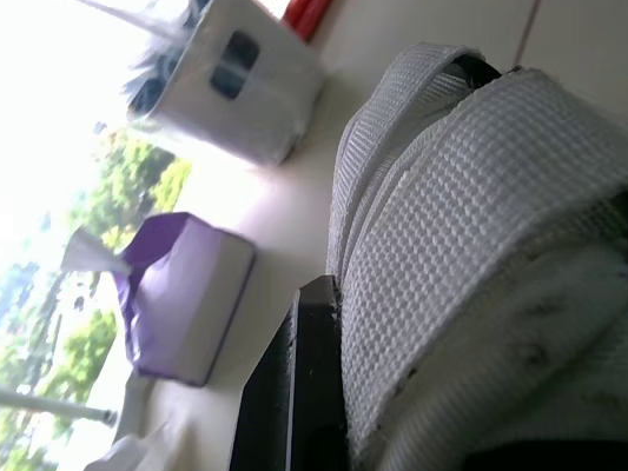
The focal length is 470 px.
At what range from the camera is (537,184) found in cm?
5.2

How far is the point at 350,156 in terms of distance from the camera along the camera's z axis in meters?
0.083

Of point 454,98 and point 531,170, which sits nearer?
point 531,170

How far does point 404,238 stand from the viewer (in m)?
0.059

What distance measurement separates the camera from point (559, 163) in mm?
53

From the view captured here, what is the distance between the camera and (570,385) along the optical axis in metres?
0.053

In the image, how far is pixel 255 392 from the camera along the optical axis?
6.1 centimetres

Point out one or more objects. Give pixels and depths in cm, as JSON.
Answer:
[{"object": "white woven strap", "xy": [481, 206], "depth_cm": 5.4}]

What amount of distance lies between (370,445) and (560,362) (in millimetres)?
24

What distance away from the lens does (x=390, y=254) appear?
0.060 m

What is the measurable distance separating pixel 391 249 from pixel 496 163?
1.6cm

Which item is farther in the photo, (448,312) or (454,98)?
(454,98)

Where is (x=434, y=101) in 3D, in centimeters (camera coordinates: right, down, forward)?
(2.0, -2.2, 7.7)

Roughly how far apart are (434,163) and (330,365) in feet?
0.098

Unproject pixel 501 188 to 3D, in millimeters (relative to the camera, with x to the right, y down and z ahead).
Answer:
(22, -5, 54)

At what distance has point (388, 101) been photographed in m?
0.081

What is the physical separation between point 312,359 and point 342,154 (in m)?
0.044
